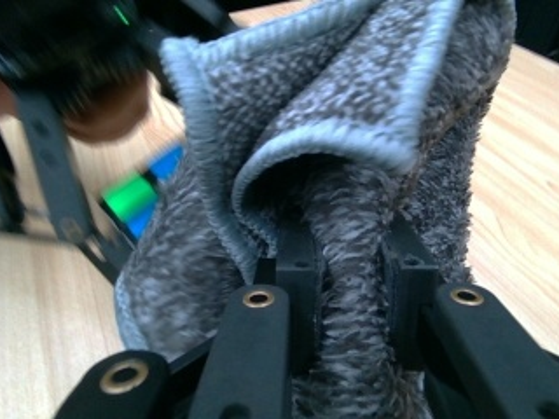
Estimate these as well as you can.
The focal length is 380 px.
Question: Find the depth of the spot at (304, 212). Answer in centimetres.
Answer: approx. 9.3 centimetres

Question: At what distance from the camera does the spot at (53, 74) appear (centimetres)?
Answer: approx. 12.5 centimetres

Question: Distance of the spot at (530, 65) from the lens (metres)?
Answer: approx. 0.392 metres

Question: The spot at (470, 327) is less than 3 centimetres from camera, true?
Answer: no

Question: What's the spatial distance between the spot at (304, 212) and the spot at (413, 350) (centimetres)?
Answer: approx. 3.9 centimetres

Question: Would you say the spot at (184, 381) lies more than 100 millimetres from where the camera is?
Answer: no

